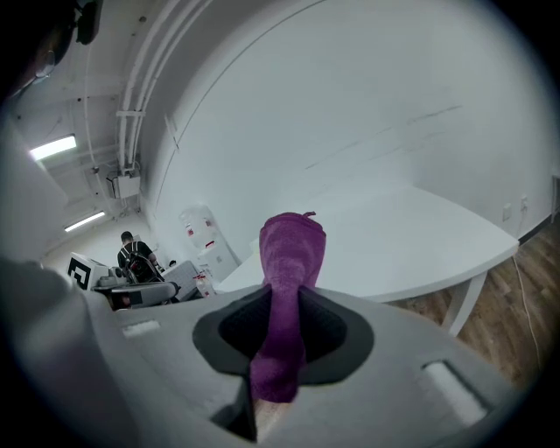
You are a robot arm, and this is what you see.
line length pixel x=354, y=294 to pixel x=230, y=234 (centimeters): 132.0
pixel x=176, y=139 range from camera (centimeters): 130.1
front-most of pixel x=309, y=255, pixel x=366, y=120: pixel x=309, y=255
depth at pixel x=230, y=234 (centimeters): 135.7
